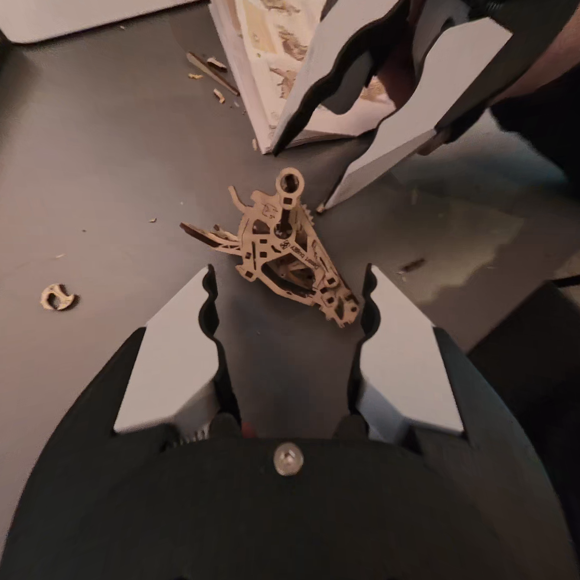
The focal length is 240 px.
Give me the depth of the spot at (191, 233). I'd say 0.132m.
Please estimate how far the spot at (564, 554) lies from the spot at (570, 400). 0.196m or so.
is the spot at (570, 400) nearer to camera compared to the spot at (564, 4)
Reply YES or NO. NO
